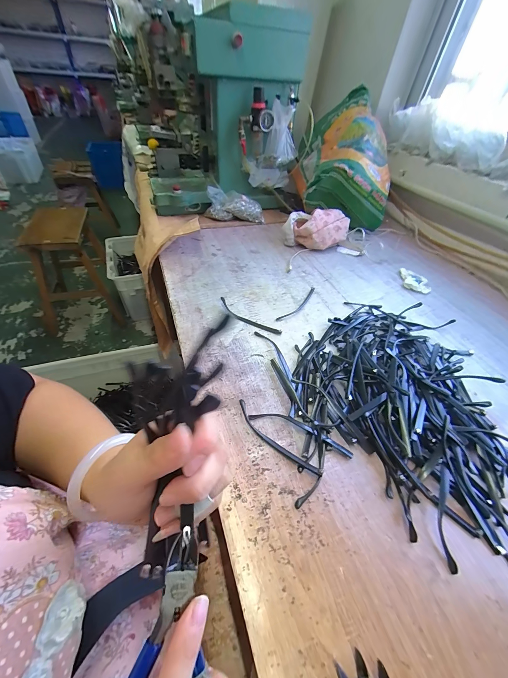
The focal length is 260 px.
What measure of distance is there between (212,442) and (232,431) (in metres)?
0.197

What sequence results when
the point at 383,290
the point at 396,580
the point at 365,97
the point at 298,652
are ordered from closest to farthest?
1. the point at 298,652
2. the point at 396,580
3. the point at 383,290
4. the point at 365,97

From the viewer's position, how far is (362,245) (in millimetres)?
720

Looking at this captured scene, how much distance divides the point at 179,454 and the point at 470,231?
2.978 feet

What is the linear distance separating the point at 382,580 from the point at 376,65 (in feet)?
5.094

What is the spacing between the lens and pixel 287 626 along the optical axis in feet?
0.732

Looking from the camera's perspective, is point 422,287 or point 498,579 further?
point 422,287

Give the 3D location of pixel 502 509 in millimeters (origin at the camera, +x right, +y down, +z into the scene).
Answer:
(276, 189, 286)

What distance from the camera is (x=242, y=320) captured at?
1.602 feet

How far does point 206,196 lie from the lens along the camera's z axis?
2.438 feet

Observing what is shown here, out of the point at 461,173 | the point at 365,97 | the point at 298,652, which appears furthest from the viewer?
the point at 365,97

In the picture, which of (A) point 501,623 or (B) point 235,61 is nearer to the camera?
(A) point 501,623

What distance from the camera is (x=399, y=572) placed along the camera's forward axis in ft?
0.829

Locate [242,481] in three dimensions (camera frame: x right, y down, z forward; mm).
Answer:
(-14, 164, 298)

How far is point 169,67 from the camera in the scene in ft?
2.127

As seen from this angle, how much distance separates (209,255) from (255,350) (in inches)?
12.98

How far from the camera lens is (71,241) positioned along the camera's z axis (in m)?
1.126

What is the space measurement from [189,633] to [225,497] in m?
0.156

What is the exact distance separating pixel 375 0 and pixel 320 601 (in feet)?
5.077

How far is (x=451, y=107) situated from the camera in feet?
2.935

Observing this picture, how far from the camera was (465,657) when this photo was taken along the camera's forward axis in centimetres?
21.8

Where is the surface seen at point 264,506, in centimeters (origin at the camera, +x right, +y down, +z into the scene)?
(1.2, 18.3, 28.3)

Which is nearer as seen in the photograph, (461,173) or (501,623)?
(501,623)
